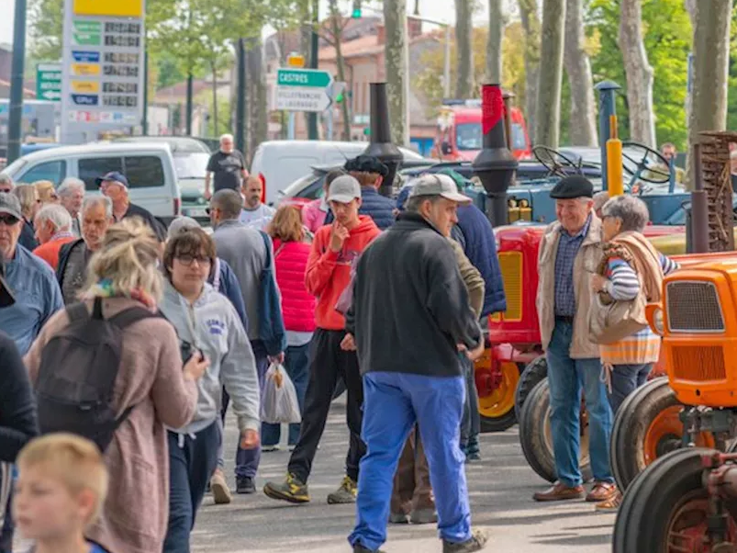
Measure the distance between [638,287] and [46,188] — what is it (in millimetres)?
7877

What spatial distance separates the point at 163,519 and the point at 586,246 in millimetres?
5490

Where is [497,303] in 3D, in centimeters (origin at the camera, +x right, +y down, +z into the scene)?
(75, 16, 1343)

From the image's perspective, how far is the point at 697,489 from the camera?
29.7 ft

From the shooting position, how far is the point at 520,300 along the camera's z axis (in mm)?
16151

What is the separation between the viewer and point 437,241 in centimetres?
1069

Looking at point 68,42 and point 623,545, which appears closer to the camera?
point 623,545

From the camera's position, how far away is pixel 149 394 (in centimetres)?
770

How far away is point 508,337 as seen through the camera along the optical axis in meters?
16.1

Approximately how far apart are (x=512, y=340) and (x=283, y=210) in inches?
85.8

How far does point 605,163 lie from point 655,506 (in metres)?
9.51

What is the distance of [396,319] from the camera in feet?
34.8

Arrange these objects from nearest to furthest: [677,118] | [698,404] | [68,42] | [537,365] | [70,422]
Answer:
[70,422] < [698,404] < [537,365] < [68,42] < [677,118]

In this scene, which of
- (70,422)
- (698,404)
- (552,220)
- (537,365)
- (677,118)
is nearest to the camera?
(70,422)

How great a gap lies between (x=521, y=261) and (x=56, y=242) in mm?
3896

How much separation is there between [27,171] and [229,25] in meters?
38.3

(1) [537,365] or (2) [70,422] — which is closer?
(2) [70,422]

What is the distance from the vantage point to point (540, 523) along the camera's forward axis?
12217mm

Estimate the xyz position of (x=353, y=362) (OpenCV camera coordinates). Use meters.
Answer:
(-0.08, 0.48, 13.01)

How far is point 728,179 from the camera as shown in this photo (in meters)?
13.6

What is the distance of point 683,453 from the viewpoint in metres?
9.10

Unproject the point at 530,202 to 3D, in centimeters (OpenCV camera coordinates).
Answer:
(148, -67, 2116)

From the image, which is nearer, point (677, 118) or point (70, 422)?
point (70, 422)
